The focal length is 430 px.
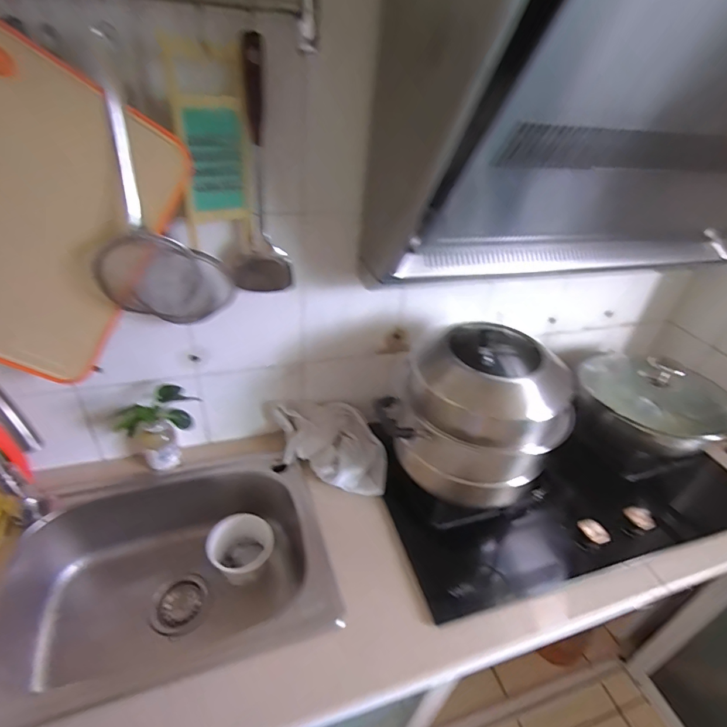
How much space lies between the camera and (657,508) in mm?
1170

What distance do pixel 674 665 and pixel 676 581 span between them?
2.287 ft

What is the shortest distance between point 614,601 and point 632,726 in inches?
35.24

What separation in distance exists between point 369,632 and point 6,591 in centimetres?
61.6

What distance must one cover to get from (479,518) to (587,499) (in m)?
0.412

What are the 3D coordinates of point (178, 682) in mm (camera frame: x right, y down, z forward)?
(-250, 432, 583)

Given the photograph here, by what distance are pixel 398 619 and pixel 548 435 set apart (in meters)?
0.369

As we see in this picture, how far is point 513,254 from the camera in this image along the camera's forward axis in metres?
0.771

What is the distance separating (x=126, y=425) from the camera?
30.51 inches

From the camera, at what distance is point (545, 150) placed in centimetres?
52.2

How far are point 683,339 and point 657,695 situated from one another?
3.487 feet

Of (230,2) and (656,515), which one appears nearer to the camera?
(230,2)

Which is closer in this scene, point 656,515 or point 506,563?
point 656,515

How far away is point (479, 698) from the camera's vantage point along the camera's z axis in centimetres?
126.7

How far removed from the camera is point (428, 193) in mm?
530

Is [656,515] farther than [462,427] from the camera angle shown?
Yes

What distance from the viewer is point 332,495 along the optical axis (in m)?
0.847

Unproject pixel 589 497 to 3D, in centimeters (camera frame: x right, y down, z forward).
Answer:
(55.1, 32.6, 105.1)

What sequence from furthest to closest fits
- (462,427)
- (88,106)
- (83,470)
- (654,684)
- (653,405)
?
1. (654,684)
2. (653,405)
3. (83,470)
4. (462,427)
5. (88,106)

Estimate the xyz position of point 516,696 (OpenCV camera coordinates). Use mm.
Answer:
(454, 986, 1278)

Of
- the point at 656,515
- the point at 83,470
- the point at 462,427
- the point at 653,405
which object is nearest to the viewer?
the point at 462,427

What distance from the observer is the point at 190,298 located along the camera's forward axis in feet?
2.108

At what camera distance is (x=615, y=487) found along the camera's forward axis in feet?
3.302
